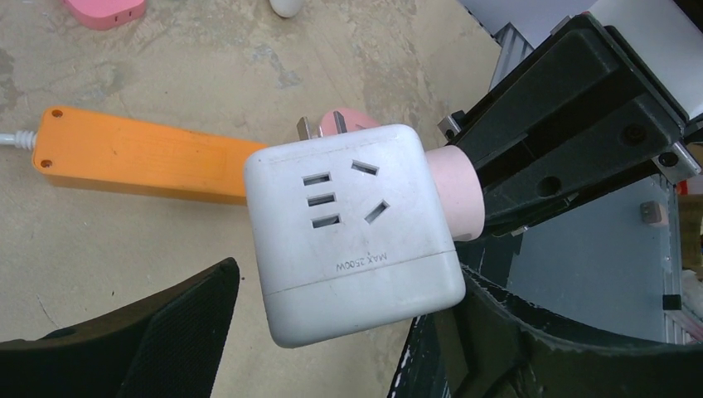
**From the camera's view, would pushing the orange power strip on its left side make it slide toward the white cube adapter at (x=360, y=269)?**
yes

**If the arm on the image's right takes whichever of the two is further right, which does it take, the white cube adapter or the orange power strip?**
the white cube adapter

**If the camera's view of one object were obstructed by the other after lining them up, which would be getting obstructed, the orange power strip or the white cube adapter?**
the orange power strip

